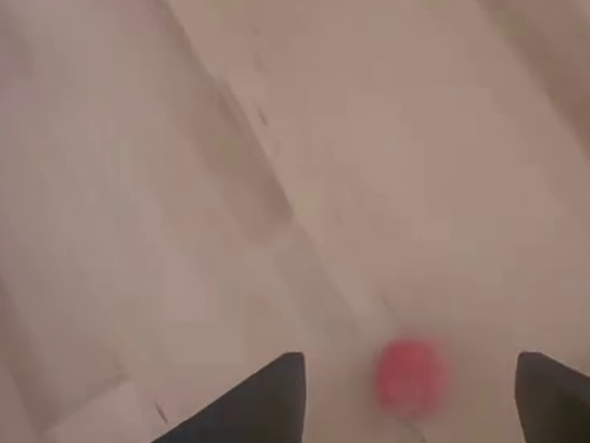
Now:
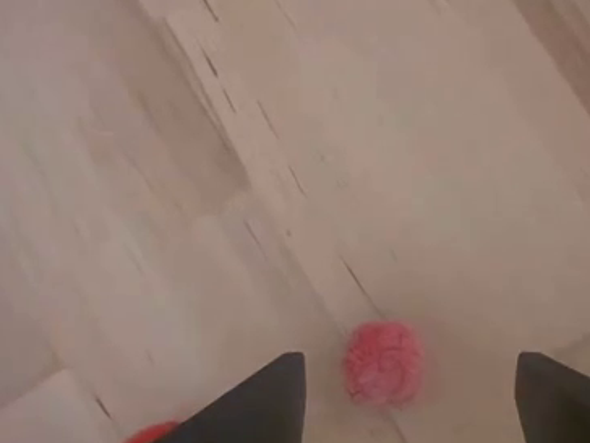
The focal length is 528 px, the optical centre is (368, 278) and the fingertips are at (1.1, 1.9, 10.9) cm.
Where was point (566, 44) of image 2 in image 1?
[568, 96]
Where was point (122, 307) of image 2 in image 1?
[178, 325]
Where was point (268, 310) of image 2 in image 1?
[306, 329]
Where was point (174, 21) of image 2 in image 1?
[231, 79]
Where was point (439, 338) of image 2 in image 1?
[460, 353]
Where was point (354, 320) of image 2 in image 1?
[384, 337]
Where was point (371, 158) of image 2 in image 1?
[399, 194]
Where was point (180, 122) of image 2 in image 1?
[234, 164]
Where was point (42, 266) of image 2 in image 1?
[111, 289]
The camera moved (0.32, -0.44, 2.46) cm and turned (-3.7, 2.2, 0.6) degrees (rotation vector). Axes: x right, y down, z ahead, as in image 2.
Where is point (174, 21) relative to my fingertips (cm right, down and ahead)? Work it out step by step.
Same point in image 1: (231, 79)
Lens distortion: small
Corrected for the turn = (231, 79) rotated by (3.7, -2.2, -0.6) degrees = (203, 38)
Shift in x = 203 - 174 = 29 px
Pixels from centre = 203 - 368 = -165 px
Depth = (focal length * move right - pixels from centre * move ahead) / shift = (528 * 0.32 - (-165) * 2.46) / 29 = (168.96 - (-405.9)) / 29 = 574.86 / 29 = 19.8 cm
Right of the camera = (x - centre x) * depth / focal length = (174 - 368) * 19.8 / 528 = -7.3 cm
Down from the camera = (y - centre y) * depth / focal length = (21 - 278) * 19.8 / 528 = -9.6 cm
From the fingertips = (right, down, depth) - fingertips = (-7.3, -9.6, 19.8) - (1.1, 1.9, 10.9) = (-8.4, -11.5, 8.9) cm
Would closing now pinch that exact spot? no
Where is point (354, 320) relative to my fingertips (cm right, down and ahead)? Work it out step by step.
Same point in image 1: (384, 337)
Lens distortion: small
Corrected for the turn = (384, 337) rotated by (3.7, -2.2, -0.6) degrees = (364, 303)
Shift in y = 303 - 320 = -17 px
Pixels from centre = 303 - 278 = 25 px
Depth = (focal length * move down - pixels from centre * move ahead) / shift = (528 * (-0.44) - 25 * 2.46) / (-17) = (-232.32 - 61.5) / (-17) = -293.82 / (-17) = 17.3 cm
Right of the camera = (x - centre x) * depth / focal length = (354 - 368) * 17.3 / 528 = -0.5 cm
Down from the camera = (y - centre y) * depth / focal length = (320 - 278) * 17.3 / 528 = 1.4 cm
From the fingertips = (right, down, depth) - fingertips = (-0.5, 1.4, 17.3) - (1.1, 1.9, 10.9) = (-1.6, -0.5, 6.4) cm
Would closing now pinch that exact spot? no
